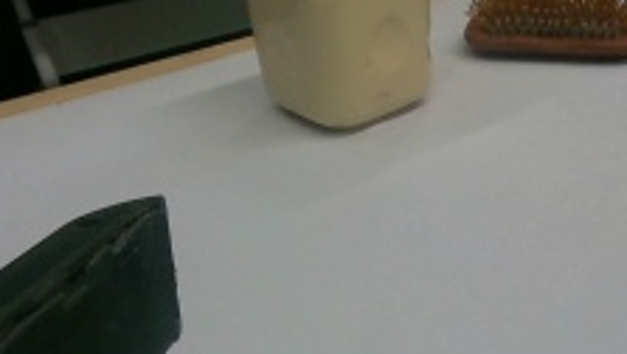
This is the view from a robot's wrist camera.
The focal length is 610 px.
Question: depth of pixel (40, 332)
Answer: 6.7 centimeters

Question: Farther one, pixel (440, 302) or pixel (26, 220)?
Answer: Pixel (26, 220)

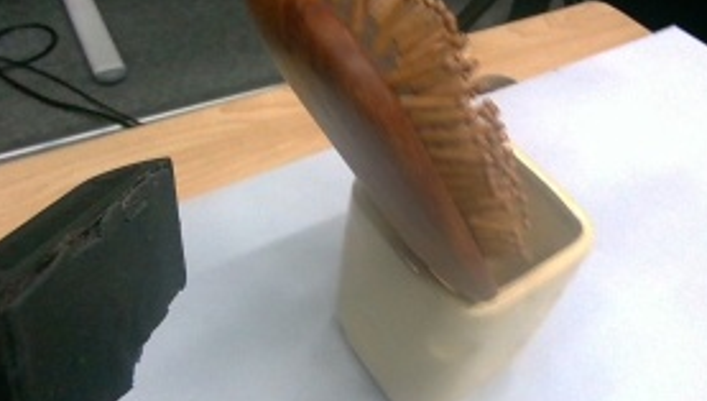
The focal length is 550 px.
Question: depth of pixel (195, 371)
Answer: 28.6 centimeters

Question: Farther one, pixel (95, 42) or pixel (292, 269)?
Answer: Pixel (95, 42)

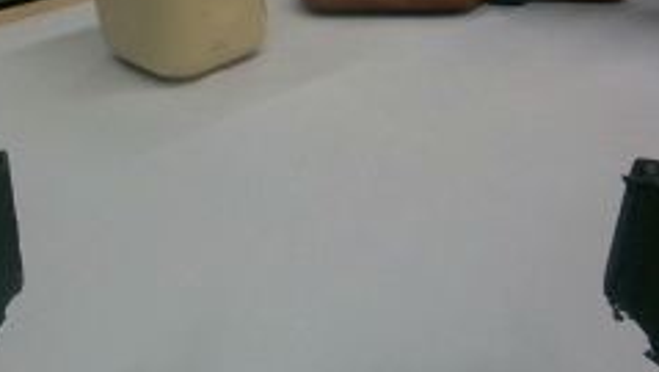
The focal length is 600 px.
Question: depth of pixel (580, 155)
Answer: 28.1 centimeters

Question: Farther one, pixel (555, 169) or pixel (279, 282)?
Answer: Pixel (555, 169)

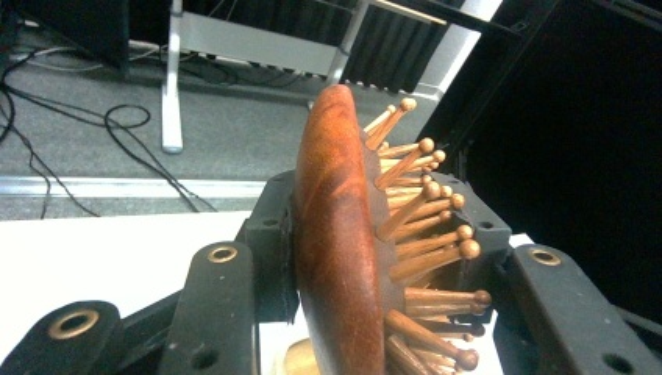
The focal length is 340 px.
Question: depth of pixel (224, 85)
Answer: 174.9 centimeters

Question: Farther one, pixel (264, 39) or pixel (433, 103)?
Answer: Pixel (433, 103)

